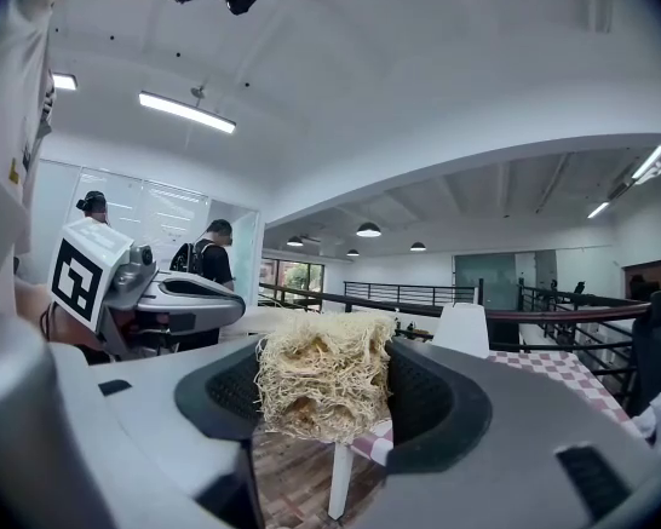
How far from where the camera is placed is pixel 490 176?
10.475 feet

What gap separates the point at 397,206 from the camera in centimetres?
533.8

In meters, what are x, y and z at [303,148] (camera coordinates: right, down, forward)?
(-0.483, -2.024, 2.819)

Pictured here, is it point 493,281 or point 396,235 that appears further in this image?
point 396,235

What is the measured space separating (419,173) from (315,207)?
4.792ft

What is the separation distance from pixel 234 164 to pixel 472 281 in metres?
7.91

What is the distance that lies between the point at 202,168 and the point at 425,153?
10.973ft

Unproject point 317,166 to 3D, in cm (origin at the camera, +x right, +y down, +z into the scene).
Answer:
(-19.0, -144.0, 246.5)

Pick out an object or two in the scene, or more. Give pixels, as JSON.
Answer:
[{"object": "scrubber", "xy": [322, 375]}]

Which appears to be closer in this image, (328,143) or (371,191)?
(371,191)

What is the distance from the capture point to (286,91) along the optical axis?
6.228 feet

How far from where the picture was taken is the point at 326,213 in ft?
19.82

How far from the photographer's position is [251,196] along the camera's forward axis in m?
3.14

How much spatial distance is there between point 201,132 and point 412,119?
3.11m

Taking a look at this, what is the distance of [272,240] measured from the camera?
242.46 inches

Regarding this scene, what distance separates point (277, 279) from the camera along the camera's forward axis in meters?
7.26

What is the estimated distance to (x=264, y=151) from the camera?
3.08 m

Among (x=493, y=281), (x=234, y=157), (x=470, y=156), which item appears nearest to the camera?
(x=470, y=156)
